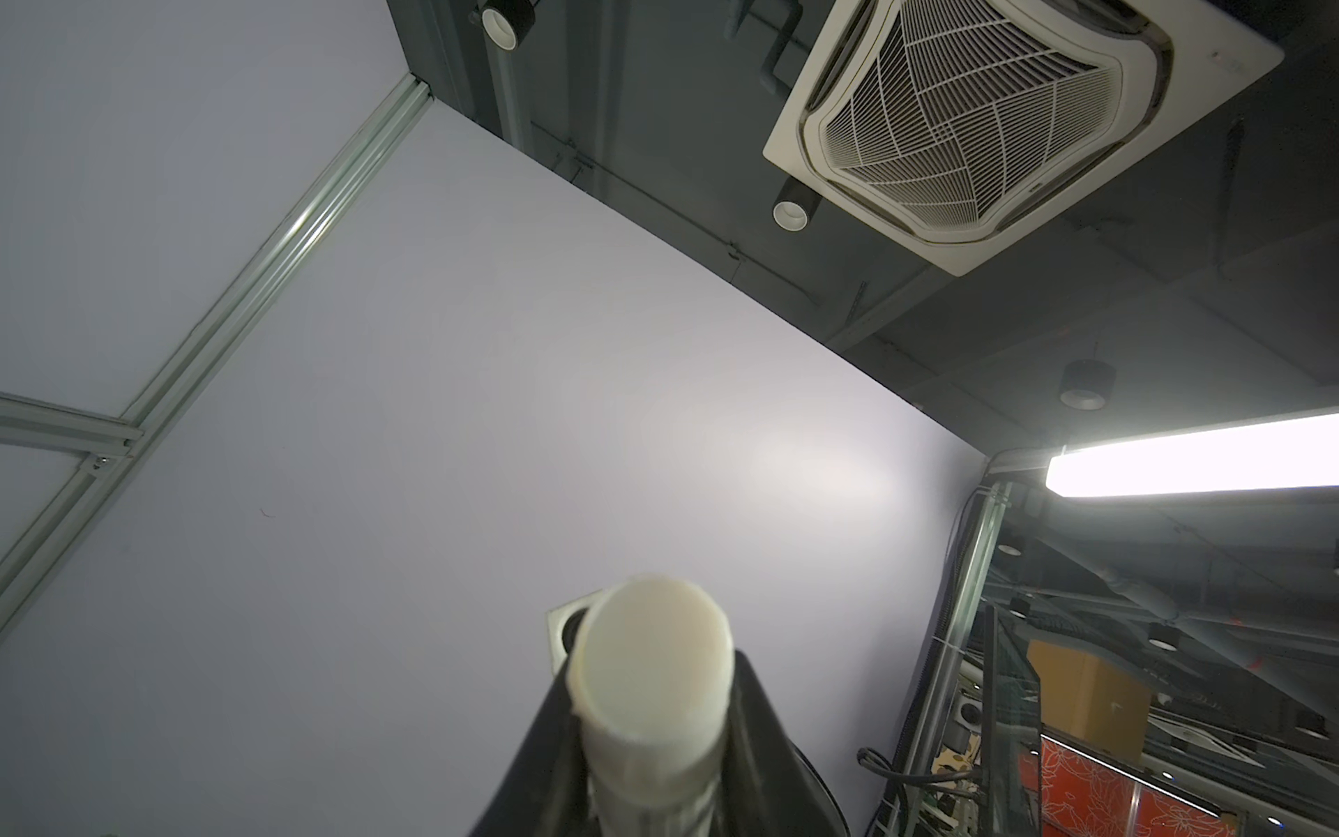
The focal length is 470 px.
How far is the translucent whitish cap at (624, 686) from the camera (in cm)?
7.0
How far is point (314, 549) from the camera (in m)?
0.56
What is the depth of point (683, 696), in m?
0.07
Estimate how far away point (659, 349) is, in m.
0.69
